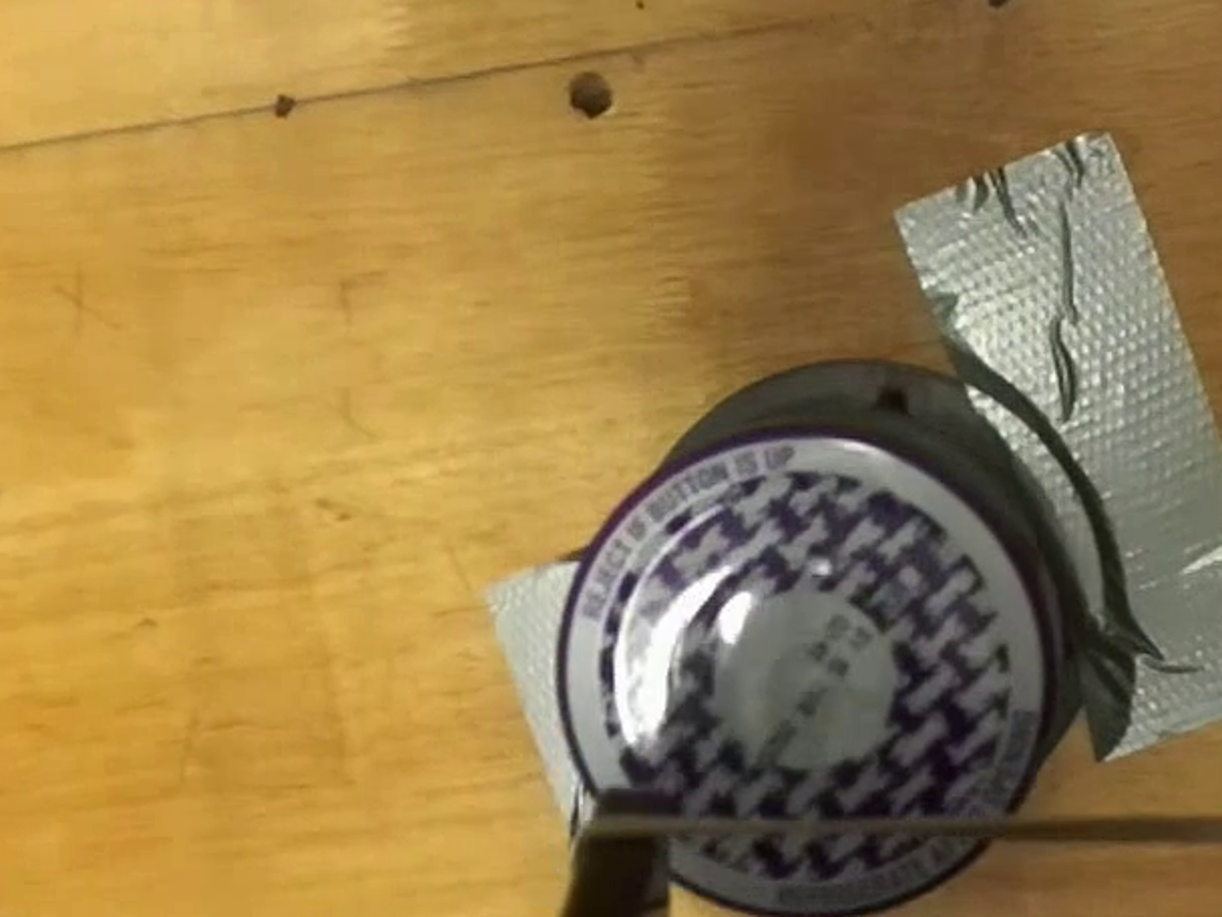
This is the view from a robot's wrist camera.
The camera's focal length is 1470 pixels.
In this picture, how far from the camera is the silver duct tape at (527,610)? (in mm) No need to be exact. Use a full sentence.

The silver duct tape at (527,610) sits 332 mm from the camera.

